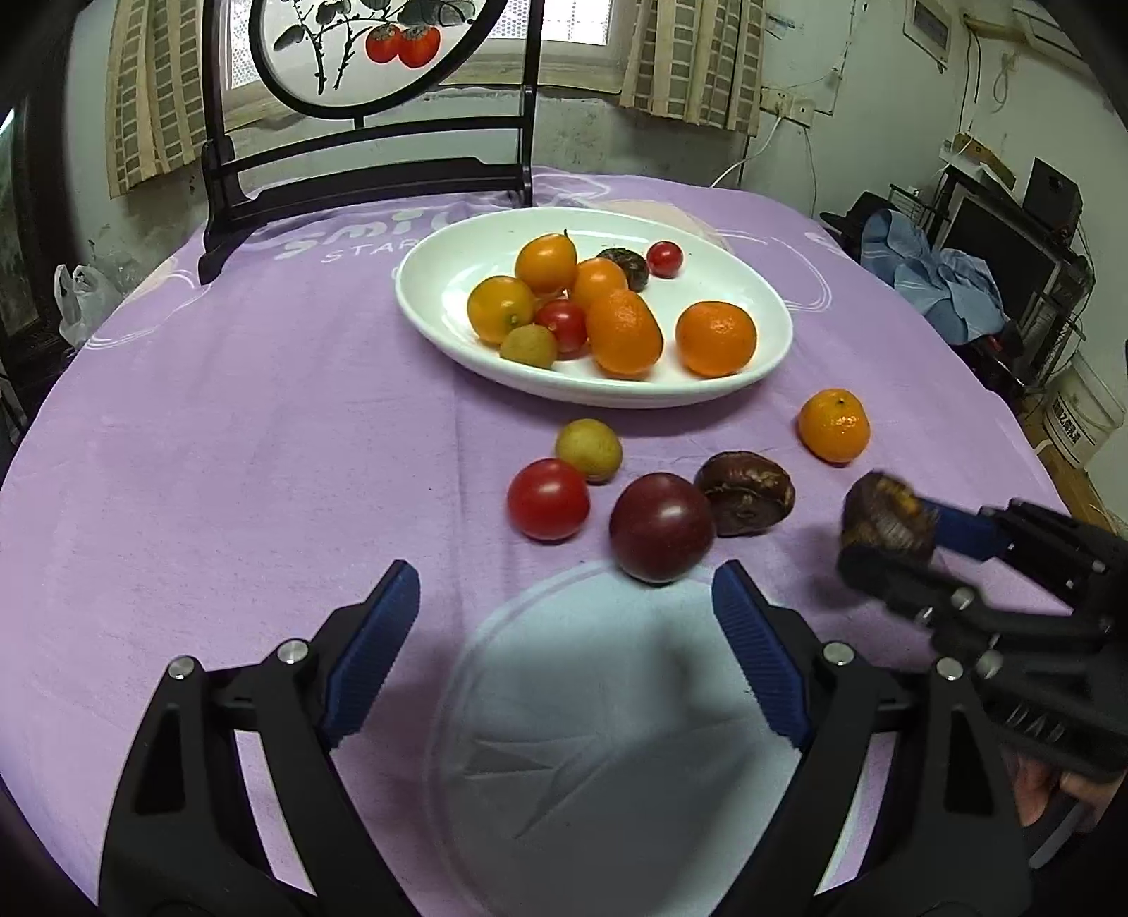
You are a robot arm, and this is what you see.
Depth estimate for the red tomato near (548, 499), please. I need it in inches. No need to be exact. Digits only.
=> 6
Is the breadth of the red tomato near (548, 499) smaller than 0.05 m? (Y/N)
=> Y.
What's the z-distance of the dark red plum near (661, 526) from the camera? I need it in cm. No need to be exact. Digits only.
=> 14
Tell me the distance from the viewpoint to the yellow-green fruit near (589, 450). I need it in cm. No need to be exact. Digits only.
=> 17
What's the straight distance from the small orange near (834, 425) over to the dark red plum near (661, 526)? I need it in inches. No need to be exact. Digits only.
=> 5
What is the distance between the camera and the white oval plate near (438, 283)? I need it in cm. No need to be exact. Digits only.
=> 27
